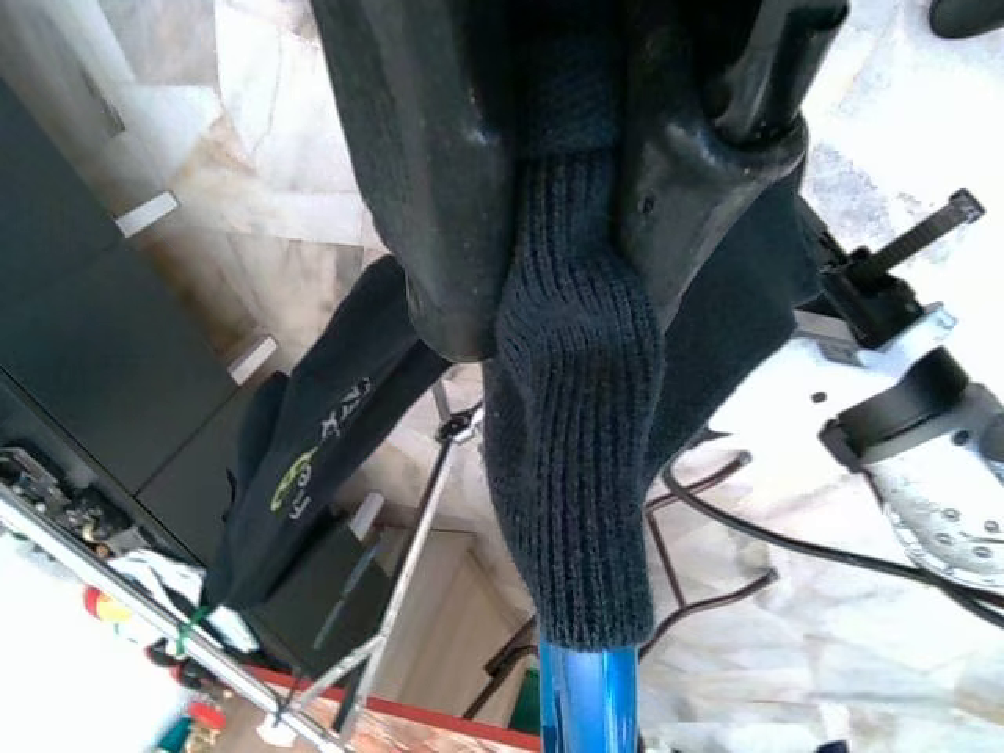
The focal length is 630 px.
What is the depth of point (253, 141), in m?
1.180
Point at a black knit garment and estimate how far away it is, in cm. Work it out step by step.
Position in the image: (573, 372)
Endpoints: (498, 324), (656, 324)
Span in pixels = 656 - 498 = 158 px
Physical span ≈ 1.7 cm
Depth = focal length * physical span / span in pixels = 630 * 1.7 / 158 = 6.8 cm
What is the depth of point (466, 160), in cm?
6.1
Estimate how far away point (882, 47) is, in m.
0.791
